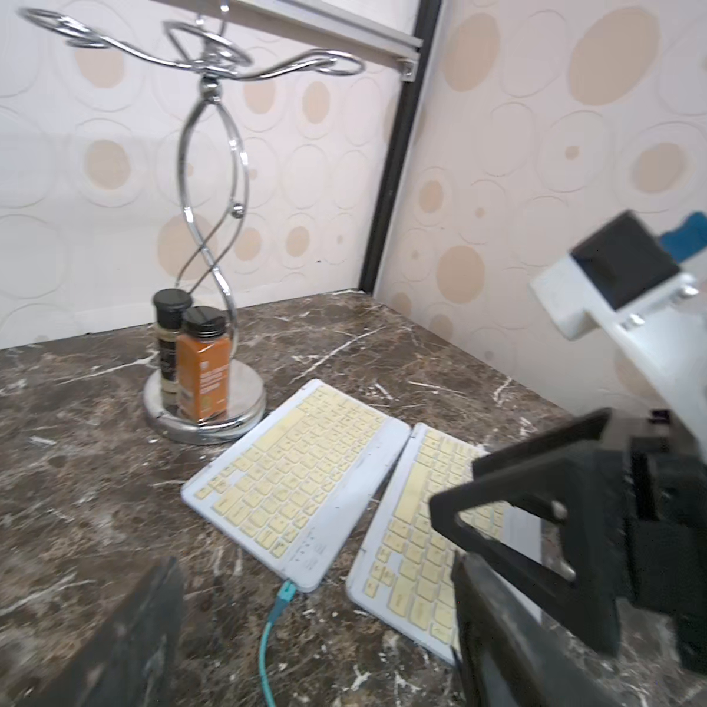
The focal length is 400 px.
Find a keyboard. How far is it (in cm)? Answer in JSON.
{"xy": [286, 492], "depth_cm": 38.6}
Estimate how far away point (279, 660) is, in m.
0.273
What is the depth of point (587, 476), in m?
0.142
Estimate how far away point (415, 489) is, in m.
0.414
